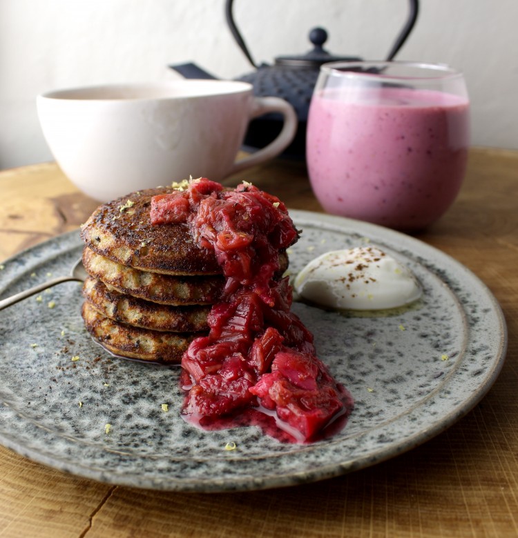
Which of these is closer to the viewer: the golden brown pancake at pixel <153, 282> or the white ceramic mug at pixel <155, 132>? golden brown pancake
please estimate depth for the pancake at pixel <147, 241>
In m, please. 0.398
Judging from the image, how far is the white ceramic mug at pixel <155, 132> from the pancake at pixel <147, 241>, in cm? 16.4
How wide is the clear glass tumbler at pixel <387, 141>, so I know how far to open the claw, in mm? 92
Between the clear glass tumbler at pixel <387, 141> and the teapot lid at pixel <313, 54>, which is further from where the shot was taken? teapot lid
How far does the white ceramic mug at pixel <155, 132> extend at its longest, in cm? 15.1
